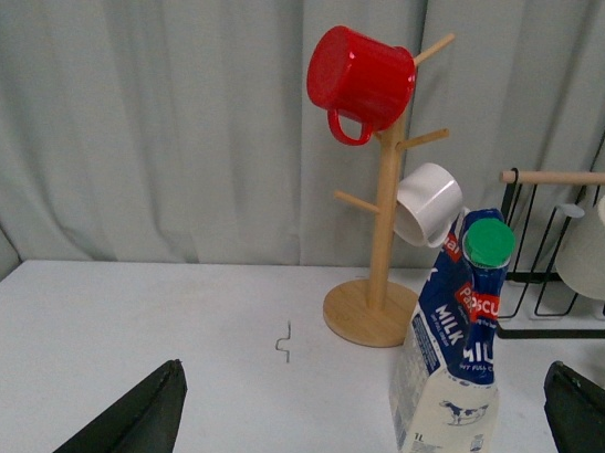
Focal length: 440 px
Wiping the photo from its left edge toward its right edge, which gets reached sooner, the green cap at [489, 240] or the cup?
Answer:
The cup.
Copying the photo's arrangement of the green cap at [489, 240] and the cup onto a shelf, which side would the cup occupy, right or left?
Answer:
Left.
